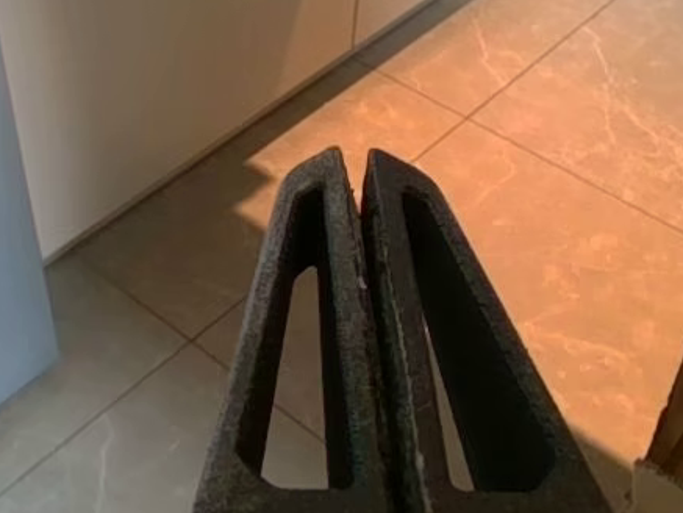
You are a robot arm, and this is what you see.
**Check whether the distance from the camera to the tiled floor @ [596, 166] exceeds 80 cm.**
Yes

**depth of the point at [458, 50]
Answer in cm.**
Approx. 163.6 cm

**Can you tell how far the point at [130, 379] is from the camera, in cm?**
Approx. 117.2 cm

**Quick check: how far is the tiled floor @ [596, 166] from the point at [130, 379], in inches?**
Approx. 28.8 in

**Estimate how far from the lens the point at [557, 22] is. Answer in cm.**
Approx. 170.5 cm

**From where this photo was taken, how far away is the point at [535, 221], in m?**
Approx. 1.390 m

